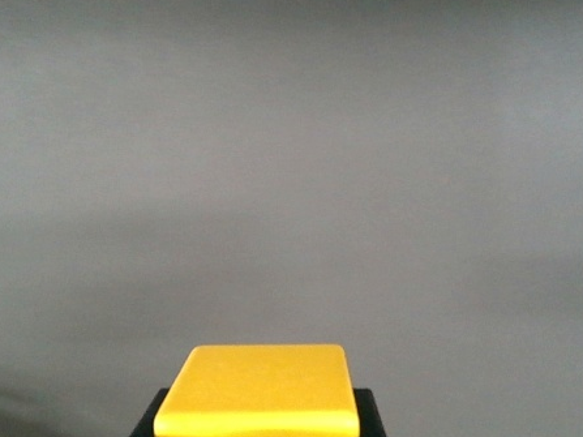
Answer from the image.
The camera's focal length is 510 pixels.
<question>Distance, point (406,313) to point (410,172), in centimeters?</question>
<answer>Looks like 13.5 cm.</answer>
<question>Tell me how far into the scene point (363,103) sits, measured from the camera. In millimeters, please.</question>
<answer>439 mm, roughly.</answer>
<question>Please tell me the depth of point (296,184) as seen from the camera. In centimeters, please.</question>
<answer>Roughly 46.0 cm.</answer>
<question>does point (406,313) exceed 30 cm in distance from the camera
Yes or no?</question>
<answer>Yes</answer>
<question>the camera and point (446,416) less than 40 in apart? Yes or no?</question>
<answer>Yes</answer>
